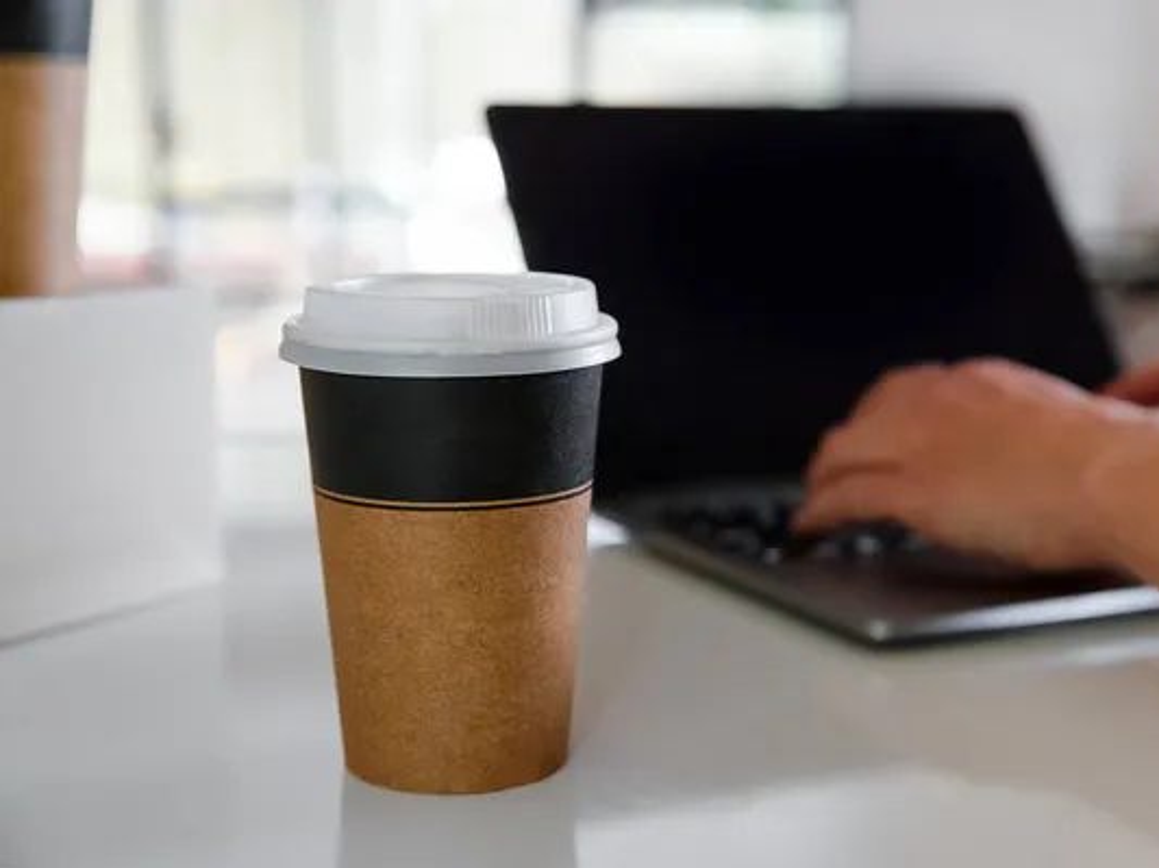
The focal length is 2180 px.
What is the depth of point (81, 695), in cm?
69.1
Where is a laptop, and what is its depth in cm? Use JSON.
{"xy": [807, 329], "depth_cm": 102.2}
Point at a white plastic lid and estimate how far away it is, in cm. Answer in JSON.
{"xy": [451, 325], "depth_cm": 58.6}
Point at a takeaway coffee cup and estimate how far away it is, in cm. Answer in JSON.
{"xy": [451, 514], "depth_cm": 59.9}
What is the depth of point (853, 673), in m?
0.725
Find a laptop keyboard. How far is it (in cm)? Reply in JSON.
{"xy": [831, 549], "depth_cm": 86.1}
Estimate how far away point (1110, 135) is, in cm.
122.9
